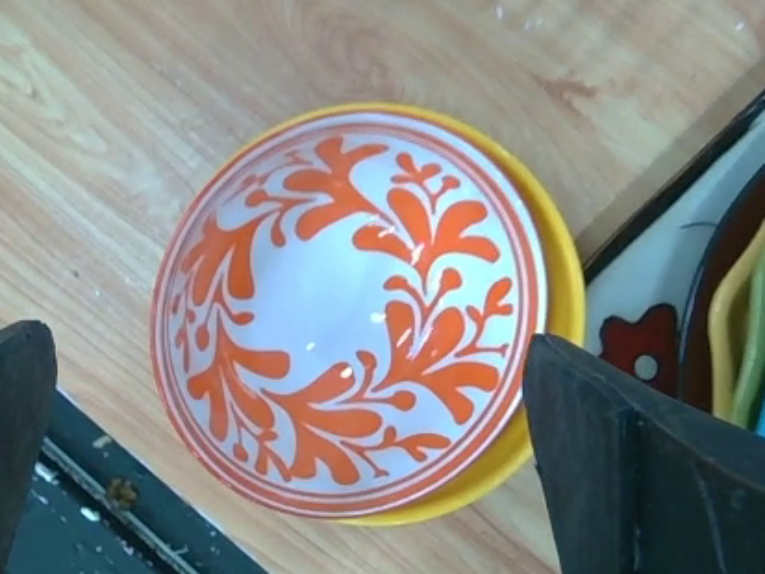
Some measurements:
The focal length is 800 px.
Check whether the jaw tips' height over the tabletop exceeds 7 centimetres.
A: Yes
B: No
A: Yes
